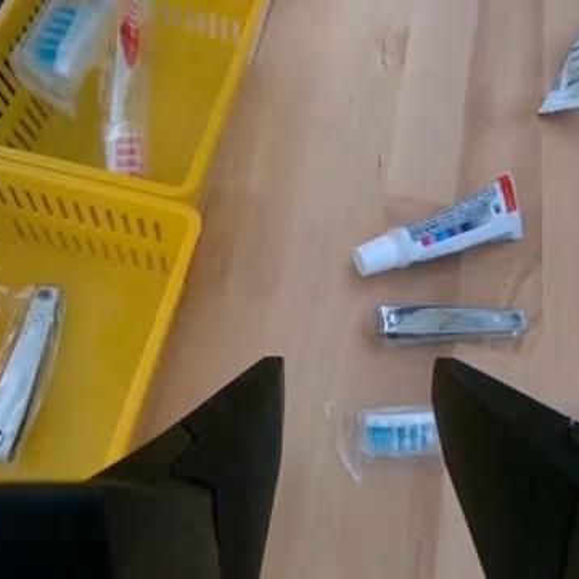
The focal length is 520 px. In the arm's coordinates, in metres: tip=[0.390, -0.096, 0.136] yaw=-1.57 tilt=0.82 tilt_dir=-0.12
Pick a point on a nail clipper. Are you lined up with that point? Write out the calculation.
Nail clipper: pixel (13, 373)
Where the gripper would land if it went straight down: (298, 473)
Gap right in the picture ≈ -0.125 m
Gap up in the picture ≈ 0.036 m
Picture right, in the arm's axes = (cos(yaw), sin(yaw)) = (cos(-1.57), sin(-1.57)) = (0.001, -1.000)
Picture up, in the arm's axes = (-sin(yaw), cos(yaw)) = (1.000, 0.001)
Move = gap right · picture right + gap up · picture up = -0.125 · (0.001, -1.000) + 0.036 · (1.000, 0.001) = (0.036, 0.125) m
New position = tip + move = (0.390, -0.096) + (0.036, 0.125) = (0.426, 0.029) m
Length of the move = √(0.036² + 0.125²) = 0.130 m
Lined up (within 0.02 m)? 0.130 ≥ 0.02, so no
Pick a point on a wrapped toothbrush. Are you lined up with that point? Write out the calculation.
Wrapped toothbrush: pixel (401, 433)
Where the gripper would land if it went straight down: (298, 473)
Gap right in the picture ≈ 0.044 m
Gap up in the picture ≈ 0.016 m
Picture right, in the arm's axes = (cos(yaw), sin(yaw)) = (cos(-1.57), sin(-1.57)) = (0.001, -1.000)
Picture up, in the arm's axes = (-sin(yaw), cos(yaw)) = (1.000, 0.001)
Move = gap right · picture right + gap up · picture up = 0.044 · (0.001, -1.000) + 0.016 · (1.000, 0.001) = (0.016, -0.044) m
New position = tip + move = (0.390, -0.096) + (0.016, -0.044) = (0.406, -0.140) m
Length of the move = √(0.016² + (-0.044)²) = 0.047 m
Lined up (within 0.02 m)? 0.047 ≥ 0.02, so no
